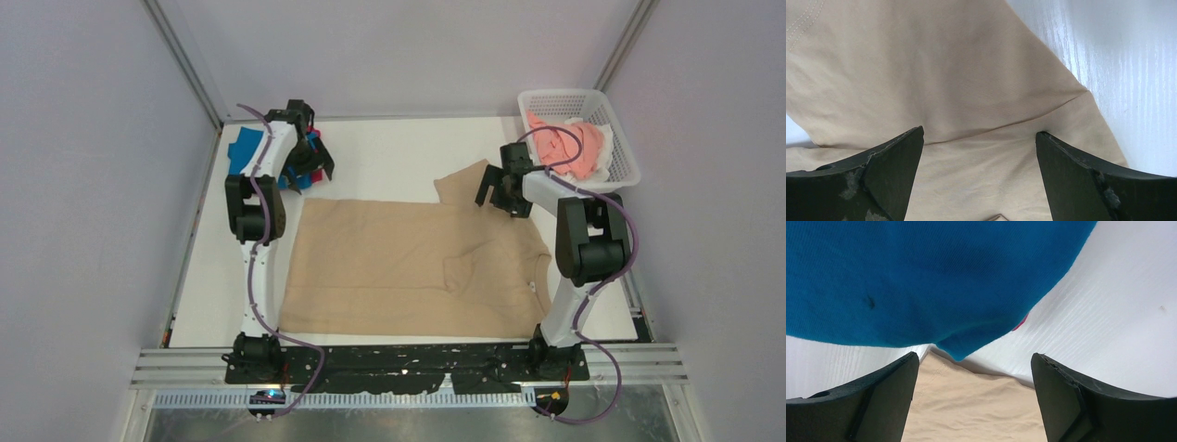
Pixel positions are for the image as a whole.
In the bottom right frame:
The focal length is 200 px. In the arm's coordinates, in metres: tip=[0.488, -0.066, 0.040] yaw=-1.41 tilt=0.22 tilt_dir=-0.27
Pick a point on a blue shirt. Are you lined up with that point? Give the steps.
Blue shirt: at (924, 276)
Where the gripper would land: (975, 337)
Gap right in the image ~ -0.022 m
Gap up in the image ~ 0.076 m
Image right, in the arm's axes = (cos(yaw), sin(yaw)) = (cos(-1.41), sin(-1.41)) = (0.160, -0.987)
Image up, in the arm's axes = (-sin(yaw), cos(yaw)) = (0.987, 0.160)
Move = gap right * image right + gap up * image up = -0.022 * (0.160, -0.987) + 0.076 * (0.987, 0.160) = (0.071, 0.034) m
Target = tip + move = (0.488, -0.066) + (0.071, 0.034) = (0.559, -0.032) m
Distance to move = sqrt(0.071**2 + 0.034**2) = 0.079 m
Lined up (within 0.02 m)? 0.079 >= 0.02, so no
